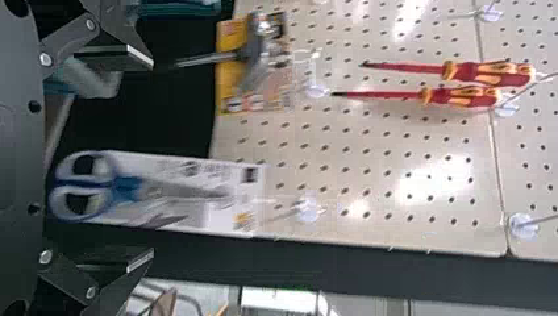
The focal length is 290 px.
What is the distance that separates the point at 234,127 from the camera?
1.316ft

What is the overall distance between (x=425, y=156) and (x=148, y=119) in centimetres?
40.4

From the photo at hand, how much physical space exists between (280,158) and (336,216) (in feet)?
0.34

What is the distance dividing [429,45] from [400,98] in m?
0.11

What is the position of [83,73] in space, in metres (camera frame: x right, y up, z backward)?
(-0.214, 0.089, -0.303)

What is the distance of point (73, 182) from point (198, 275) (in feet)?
0.60

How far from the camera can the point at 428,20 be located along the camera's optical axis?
46.3 cm

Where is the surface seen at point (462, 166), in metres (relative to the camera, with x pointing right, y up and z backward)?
(0.245, -0.014, -0.388)

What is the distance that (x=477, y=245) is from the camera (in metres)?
0.36

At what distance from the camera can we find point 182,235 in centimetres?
37.9

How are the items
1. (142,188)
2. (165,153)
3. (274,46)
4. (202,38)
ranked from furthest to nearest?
(202,38)
(165,153)
(274,46)
(142,188)

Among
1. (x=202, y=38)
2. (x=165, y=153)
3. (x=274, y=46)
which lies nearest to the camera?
(x=274, y=46)

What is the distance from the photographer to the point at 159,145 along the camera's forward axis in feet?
1.35

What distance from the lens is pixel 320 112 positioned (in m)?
0.41

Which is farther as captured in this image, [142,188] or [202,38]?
[202,38]

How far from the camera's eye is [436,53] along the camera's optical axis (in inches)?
17.52

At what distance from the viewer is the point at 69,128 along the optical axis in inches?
16.70

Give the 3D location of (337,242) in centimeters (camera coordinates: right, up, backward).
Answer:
(7.1, -11.4, -37.8)

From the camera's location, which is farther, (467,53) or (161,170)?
(467,53)

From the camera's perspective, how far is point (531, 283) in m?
0.36

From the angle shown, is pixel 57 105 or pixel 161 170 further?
pixel 57 105

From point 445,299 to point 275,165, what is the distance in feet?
0.91

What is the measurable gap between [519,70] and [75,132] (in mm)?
586
